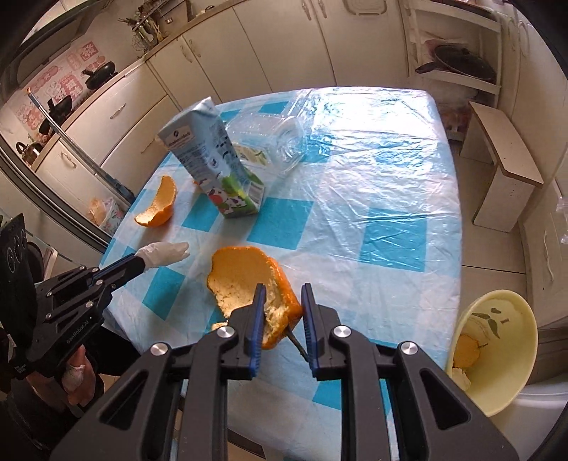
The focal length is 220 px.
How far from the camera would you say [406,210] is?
0.17 metres

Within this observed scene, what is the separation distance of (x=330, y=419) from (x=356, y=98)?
0.40m

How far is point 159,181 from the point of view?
35.1 centimetres

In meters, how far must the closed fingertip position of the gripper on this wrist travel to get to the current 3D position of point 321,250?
0.07

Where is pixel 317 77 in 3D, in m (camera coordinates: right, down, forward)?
(0.165, -0.798, 0.865)

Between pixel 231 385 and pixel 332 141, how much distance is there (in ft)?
0.93

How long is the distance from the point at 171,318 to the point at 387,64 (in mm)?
1138

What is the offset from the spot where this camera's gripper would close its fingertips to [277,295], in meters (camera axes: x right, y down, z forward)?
(-0.005, -0.005, -0.011)

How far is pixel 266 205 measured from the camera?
0.23 metres

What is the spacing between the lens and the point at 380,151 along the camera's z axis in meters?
0.22

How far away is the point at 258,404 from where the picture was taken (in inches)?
5.08

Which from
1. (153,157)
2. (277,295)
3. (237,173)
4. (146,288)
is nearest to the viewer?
(277,295)

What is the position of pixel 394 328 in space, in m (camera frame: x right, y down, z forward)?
(0.077, 0.063, 0.129)

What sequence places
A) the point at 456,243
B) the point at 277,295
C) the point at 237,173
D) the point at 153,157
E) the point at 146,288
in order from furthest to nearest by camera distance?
1. the point at 153,157
2. the point at 146,288
3. the point at 237,173
4. the point at 456,243
5. the point at 277,295

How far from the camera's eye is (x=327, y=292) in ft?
0.53

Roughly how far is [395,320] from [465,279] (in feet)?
1.79

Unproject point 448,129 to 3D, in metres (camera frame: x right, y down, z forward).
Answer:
(0.659, -0.435, 0.610)

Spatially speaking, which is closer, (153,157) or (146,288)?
(146,288)

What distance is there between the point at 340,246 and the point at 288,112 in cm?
26.3

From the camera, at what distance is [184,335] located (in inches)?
7.10

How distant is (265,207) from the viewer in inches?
9.10

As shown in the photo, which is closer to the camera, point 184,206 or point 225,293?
point 225,293

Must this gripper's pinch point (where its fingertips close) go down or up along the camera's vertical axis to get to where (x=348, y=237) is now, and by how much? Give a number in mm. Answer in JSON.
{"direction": "up", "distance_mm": 37}

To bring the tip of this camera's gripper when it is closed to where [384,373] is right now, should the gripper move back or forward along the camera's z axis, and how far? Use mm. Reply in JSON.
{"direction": "back", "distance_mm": 65}

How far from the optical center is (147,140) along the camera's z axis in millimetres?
1104

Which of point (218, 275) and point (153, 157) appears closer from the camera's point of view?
point (218, 275)

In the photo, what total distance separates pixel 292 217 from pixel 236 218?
6.6 centimetres
